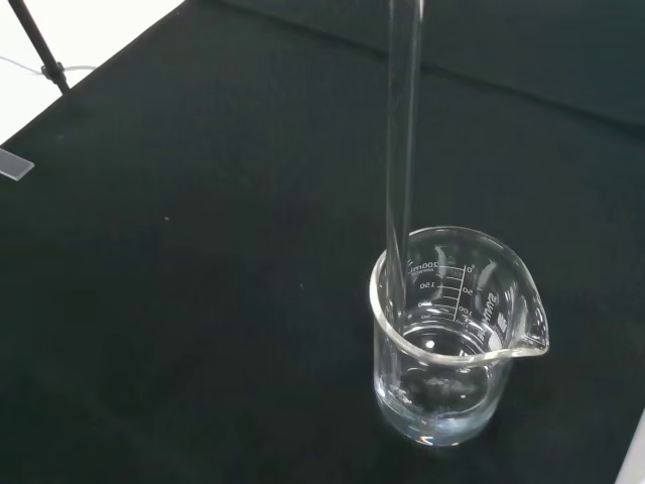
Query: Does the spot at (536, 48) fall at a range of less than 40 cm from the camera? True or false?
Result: false
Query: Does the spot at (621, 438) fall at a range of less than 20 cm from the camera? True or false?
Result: false
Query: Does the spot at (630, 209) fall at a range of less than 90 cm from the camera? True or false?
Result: true
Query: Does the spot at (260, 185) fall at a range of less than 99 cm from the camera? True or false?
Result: true
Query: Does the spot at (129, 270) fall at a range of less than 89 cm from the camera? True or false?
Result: true
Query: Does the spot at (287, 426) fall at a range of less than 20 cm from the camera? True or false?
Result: false
